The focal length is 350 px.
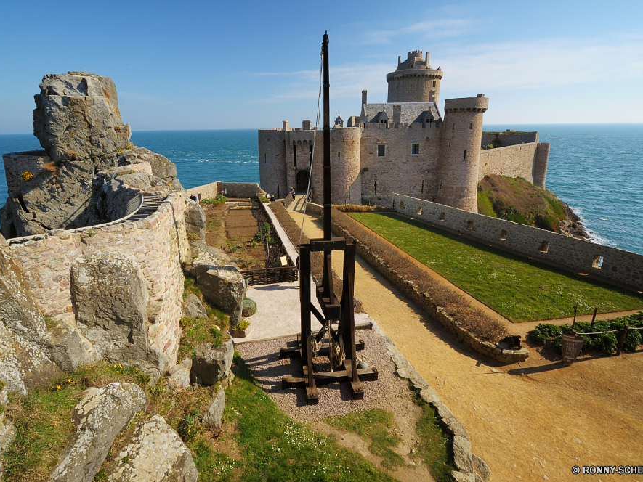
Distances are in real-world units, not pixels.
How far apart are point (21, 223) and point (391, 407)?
15.7 meters

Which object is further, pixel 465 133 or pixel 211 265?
pixel 465 133

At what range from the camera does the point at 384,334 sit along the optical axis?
12.0m

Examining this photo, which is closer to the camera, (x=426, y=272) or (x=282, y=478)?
(x=282, y=478)

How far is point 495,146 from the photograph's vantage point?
5559 cm

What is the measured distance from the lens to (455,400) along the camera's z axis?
31.3ft

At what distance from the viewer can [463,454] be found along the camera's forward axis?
756 cm

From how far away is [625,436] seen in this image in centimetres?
833

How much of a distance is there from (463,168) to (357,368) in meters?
30.9

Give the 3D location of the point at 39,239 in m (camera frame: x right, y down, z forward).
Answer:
(-4.76, -0.03, 5.88)

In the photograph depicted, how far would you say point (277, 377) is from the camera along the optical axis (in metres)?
10.0

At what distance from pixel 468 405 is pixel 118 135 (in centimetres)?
1703

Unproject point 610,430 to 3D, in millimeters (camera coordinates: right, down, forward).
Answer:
(7061, 4621, 8513)

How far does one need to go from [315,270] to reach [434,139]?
2714cm

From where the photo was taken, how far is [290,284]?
15.4 m

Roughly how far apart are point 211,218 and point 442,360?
59.2 feet

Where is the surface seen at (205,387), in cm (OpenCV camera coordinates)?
(-280, 357, 844)

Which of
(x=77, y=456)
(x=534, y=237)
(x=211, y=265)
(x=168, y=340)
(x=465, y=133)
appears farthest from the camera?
(x=465, y=133)

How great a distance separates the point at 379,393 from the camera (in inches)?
369

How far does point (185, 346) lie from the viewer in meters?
8.87

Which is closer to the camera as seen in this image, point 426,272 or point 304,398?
point 304,398

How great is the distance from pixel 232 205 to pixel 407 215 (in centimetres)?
1447

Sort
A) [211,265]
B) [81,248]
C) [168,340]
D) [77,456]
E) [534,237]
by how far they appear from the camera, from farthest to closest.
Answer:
[534,237], [211,265], [168,340], [81,248], [77,456]
